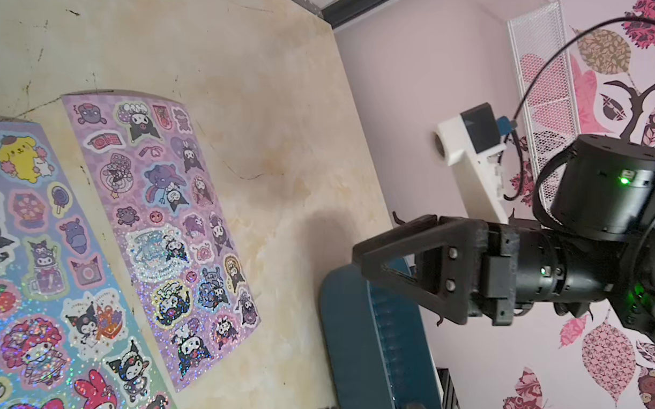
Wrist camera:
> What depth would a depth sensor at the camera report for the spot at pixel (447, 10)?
64.7 centimetres.
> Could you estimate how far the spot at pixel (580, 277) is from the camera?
24.7 centimetres.
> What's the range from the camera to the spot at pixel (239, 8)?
39.7 centimetres.
